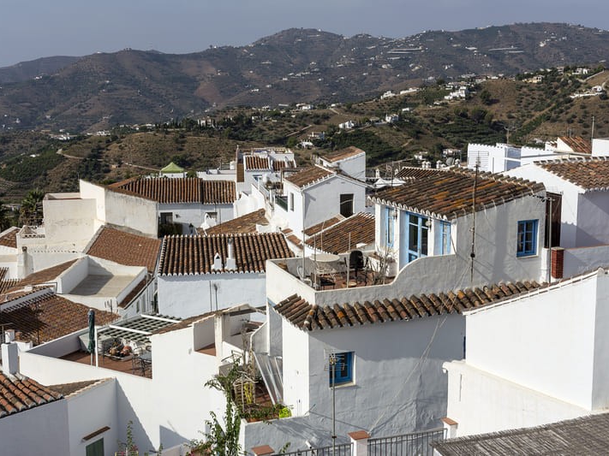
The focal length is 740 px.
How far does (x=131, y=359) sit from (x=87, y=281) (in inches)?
442

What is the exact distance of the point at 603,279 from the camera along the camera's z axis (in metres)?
10.3

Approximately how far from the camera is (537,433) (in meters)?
9.06

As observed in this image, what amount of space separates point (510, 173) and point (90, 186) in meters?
26.1

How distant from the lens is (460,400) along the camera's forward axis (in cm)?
1262

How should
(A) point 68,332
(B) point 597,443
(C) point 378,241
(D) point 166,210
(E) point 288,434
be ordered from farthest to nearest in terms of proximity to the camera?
(D) point 166,210
(A) point 68,332
(C) point 378,241
(E) point 288,434
(B) point 597,443

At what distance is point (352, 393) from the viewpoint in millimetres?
13714

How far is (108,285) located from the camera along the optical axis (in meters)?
29.0

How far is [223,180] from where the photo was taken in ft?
158

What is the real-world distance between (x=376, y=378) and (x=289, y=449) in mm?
2089

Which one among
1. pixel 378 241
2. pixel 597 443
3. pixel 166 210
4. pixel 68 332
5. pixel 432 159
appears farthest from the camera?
pixel 432 159

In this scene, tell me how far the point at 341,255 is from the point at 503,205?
397 centimetres

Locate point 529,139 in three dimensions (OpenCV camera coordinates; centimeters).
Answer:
(2369, -937, 7764)

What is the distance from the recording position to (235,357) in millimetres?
15727

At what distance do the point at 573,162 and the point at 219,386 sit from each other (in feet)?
32.3

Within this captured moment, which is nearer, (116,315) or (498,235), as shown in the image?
(498,235)

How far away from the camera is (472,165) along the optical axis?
23279 millimetres

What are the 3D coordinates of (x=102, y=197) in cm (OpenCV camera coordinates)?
(-1024, -156, 3714)

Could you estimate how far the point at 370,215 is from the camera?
23.6 m

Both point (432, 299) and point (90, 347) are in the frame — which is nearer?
point (432, 299)

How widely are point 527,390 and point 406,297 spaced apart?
3409mm

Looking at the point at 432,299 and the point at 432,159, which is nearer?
the point at 432,299

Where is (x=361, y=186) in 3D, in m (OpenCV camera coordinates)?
(2.08, -1.51, 27.06)
